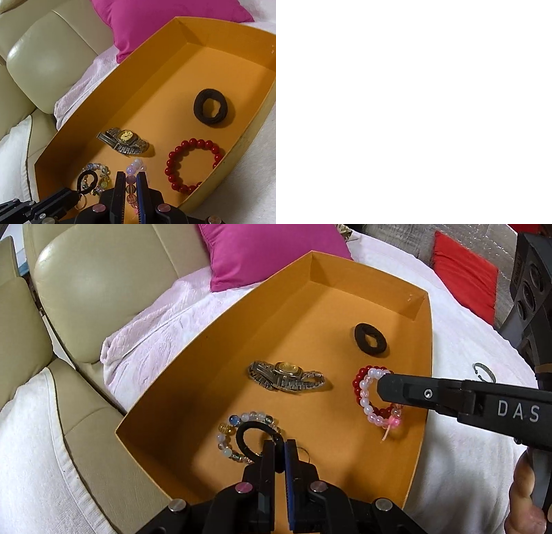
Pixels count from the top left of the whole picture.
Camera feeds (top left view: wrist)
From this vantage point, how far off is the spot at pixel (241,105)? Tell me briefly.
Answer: The depth of the spot at pixel (241,105) is 169 millimeters.
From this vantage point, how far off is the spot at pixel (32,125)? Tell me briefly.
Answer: The depth of the spot at pixel (32,125) is 438 millimeters.
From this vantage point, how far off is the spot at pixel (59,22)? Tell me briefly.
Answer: The depth of the spot at pixel (59,22) is 384 millimeters.
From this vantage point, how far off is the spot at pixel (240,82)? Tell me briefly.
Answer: The depth of the spot at pixel (240,82) is 187 millimeters.
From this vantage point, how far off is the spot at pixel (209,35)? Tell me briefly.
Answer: The depth of the spot at pixel (209,35) is 233 millimeters.
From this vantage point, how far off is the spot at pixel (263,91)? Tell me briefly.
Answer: The depth of the spot at pixel (263,91) is 162 millimeters.
